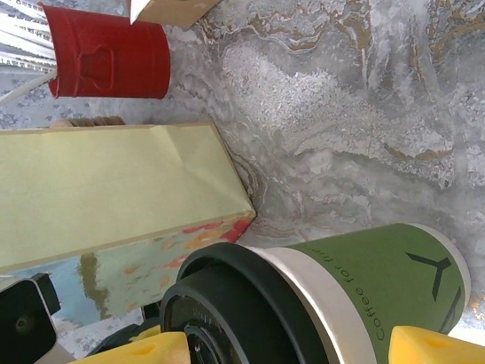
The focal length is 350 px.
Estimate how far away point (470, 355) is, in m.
0.072
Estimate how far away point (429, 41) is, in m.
0.170
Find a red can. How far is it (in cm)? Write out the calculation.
Location: (109, 57)
Endpoints: (55, 50), (169, 51)
Span in pixels = sqrt((169 - 55)^2 + (51 - 50)^2) = 114 px
True span: about 11.4 cm
Depth = focal length * true span / span in pixels = 350 * 11.4 / 114 = 35.0 cm
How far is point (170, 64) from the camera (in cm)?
40.2
